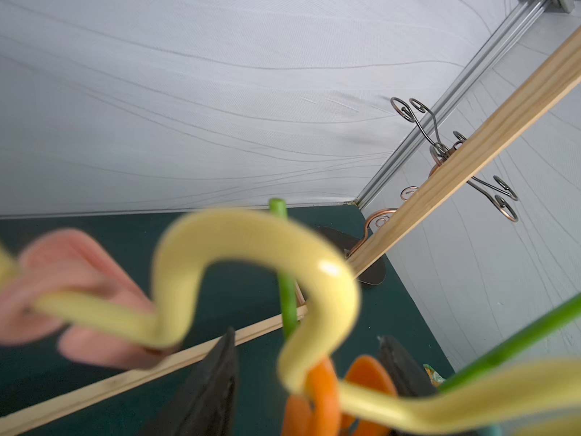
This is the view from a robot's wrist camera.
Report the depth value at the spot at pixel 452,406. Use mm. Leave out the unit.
59

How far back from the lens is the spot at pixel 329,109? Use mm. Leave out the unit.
442

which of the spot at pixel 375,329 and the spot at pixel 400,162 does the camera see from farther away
spot at pixel 400,162

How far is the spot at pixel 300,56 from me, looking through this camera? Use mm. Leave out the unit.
348

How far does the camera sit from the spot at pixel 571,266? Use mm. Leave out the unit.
386

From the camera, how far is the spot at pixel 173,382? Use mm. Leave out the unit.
337

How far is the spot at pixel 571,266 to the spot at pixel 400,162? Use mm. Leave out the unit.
375

